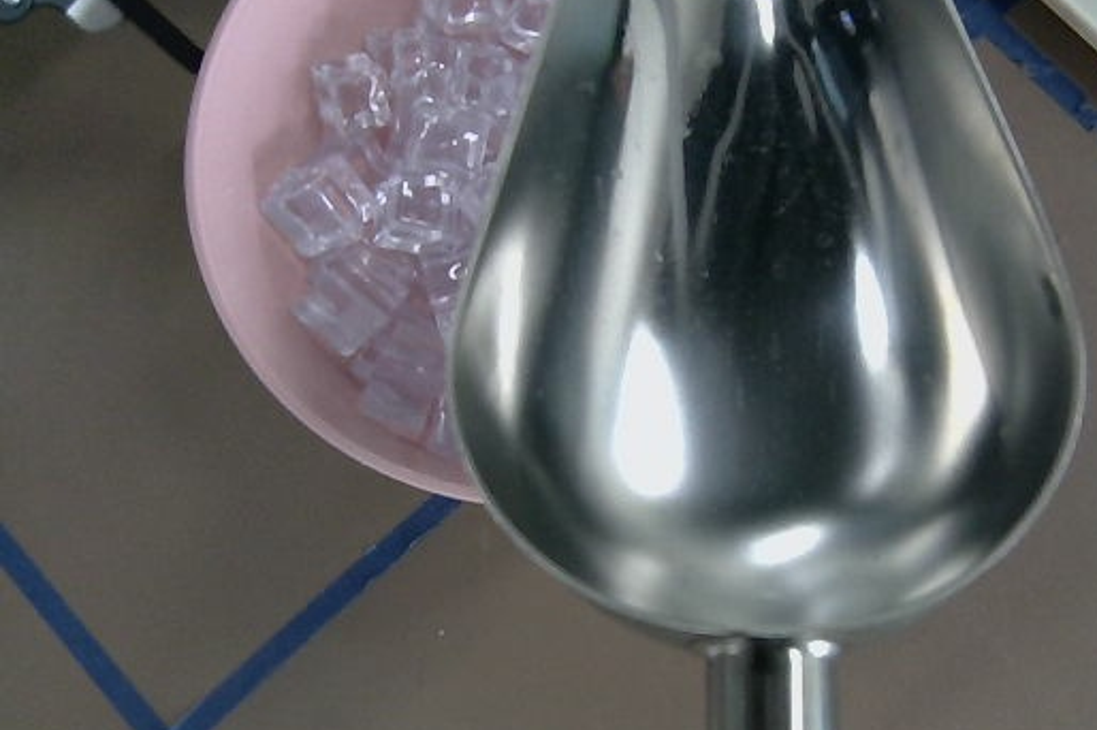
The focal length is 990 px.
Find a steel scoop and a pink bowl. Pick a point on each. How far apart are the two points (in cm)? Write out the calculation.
Steel scoop: at (769, 304), depth ≈ 13.0 cm
Pink bowl: at (216, 178), depth ≈ 28.2 cm
Difference across the image ≈ 15.7 cm
Depth difference = 28.2 − 13.0 = 15.2 cm
Distance = √(difference across the image² + depth difference²) = √(15.7² + 15.2²) = 21.9 cm
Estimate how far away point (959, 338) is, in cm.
13.0
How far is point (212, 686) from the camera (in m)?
0.352
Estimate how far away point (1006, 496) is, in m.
0.130
